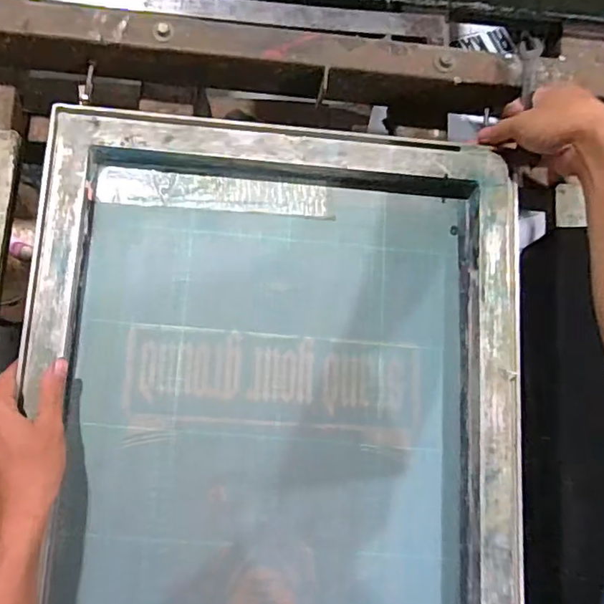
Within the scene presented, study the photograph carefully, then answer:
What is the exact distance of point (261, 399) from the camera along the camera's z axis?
49.5cm

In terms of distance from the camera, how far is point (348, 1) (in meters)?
0.62

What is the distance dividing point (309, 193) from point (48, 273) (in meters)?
0.28

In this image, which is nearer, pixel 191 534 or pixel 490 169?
pixel 191 534

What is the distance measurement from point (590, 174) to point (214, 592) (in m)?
0.49

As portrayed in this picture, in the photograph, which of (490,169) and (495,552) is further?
(490,169)

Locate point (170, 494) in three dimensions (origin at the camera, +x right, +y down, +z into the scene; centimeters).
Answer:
(-12.8, 18.3, 45.6)

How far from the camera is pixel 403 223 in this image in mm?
565

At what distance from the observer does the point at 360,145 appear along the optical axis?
1.768ft

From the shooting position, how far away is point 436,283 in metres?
0.56

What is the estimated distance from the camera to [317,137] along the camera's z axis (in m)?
0.54

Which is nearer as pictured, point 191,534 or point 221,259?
point 191,534

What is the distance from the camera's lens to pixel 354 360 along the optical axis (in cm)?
52.1

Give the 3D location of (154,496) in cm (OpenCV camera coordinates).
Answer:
(-14.2, 18.5, 45.3)

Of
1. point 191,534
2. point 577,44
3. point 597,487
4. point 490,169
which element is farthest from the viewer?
point 577,44

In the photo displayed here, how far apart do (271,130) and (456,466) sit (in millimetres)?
387

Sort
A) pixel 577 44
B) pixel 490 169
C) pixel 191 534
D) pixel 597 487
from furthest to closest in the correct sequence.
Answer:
1. pixel 577 44
2. pixel 490 169
3. pixel 597 487
4. pixel 191 534

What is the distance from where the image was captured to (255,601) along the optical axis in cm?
45.7

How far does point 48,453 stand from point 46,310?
0.14m

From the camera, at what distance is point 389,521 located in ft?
1.62

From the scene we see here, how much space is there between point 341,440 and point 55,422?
26.7cm

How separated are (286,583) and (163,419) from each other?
0.20 m

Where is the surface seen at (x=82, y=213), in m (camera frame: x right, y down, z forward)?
(-0.222, -0.087, 0.484)
